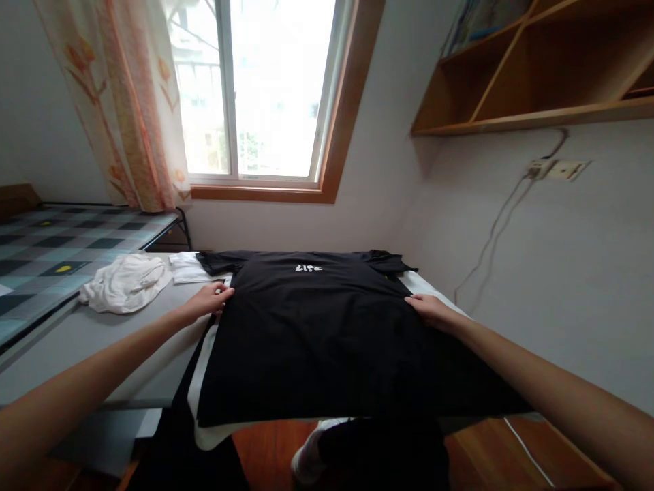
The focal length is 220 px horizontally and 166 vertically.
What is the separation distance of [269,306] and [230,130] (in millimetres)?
1222

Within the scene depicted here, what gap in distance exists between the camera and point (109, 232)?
791mm

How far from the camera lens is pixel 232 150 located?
1.116m

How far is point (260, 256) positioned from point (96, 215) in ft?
3.569

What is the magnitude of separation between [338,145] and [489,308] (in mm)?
1224

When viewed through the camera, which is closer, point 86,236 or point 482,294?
point 86,236

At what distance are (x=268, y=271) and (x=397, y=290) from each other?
0.321 m

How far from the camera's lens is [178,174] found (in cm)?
103.6

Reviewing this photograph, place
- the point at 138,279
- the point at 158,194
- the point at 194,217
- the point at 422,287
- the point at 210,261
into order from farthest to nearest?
1. the point at 194,217
2. the point at 158,194
3. the point at 422,287
4. the point at 210,261
5. the point at 138,279

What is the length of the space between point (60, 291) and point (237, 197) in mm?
979

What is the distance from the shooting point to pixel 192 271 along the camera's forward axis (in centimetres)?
51.7

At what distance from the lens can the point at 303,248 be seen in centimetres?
141.1

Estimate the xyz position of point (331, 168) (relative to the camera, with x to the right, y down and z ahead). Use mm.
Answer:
(14, -571, 1255)

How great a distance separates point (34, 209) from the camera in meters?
0.875

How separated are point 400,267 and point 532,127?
0.819m

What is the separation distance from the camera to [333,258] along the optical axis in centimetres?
69.4

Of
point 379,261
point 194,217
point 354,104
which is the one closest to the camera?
point 379,261

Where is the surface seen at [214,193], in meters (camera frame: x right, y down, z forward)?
(-0.671, -0.411, 1.179)

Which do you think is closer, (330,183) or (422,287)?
(422,287)

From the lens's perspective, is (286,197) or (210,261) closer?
(210,261)

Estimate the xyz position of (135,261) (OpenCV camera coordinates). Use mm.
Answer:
(-496, 56, 467)

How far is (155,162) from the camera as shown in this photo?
34.93 inches

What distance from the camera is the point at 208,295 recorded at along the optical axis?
35.1cm
